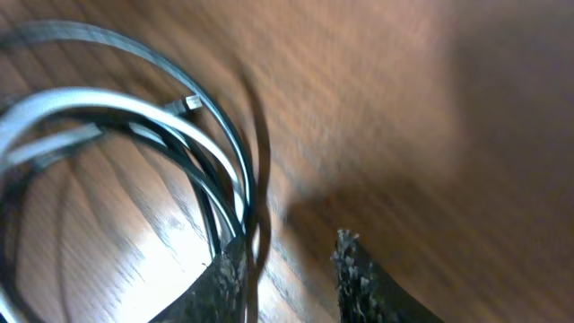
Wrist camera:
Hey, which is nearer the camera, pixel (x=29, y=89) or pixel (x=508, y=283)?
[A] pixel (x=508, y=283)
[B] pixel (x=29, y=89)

A

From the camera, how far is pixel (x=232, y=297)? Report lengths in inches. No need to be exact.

4 inches.

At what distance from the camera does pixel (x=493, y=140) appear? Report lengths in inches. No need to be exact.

4 inches.

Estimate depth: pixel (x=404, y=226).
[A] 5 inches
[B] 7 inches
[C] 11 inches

A

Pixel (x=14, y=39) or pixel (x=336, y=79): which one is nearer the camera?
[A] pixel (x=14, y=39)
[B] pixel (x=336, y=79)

B

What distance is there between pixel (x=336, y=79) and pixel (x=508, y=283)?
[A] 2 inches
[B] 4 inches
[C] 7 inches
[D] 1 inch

B

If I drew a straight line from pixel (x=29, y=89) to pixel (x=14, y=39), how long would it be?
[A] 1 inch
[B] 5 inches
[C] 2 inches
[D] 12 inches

A

